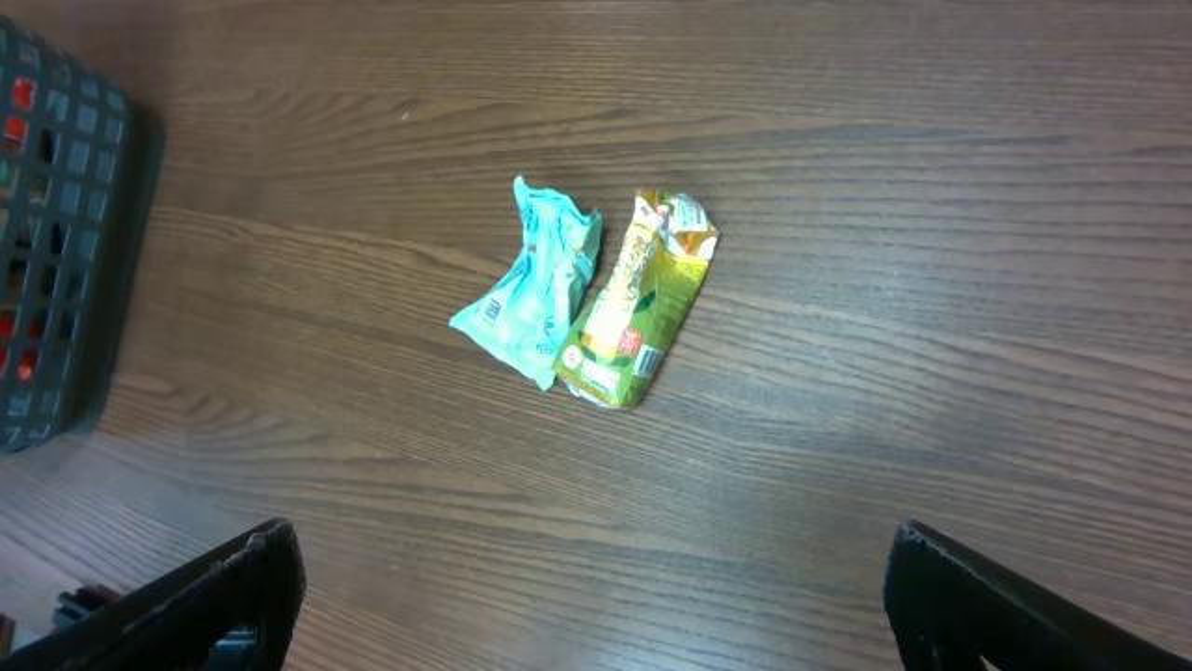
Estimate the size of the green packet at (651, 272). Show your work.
Actual size ≈ 13.9 cm
Edges: (589, 398), (689, 198)
Size in pixels = √((689 - 589)² + (398 - 198)²) = 224 px
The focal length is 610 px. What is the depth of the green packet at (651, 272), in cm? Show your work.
Depth = focal length · actual size / size in pixels = 610 · 13.9 / 224 = 37.9 cm
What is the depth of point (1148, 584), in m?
0.31
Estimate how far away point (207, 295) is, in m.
0.55
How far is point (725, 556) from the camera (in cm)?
37.7
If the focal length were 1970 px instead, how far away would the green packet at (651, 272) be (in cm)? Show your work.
Depth = focal length · actual size / size in pixels = 1970 · 13.9 / 224 = 122.2 cm
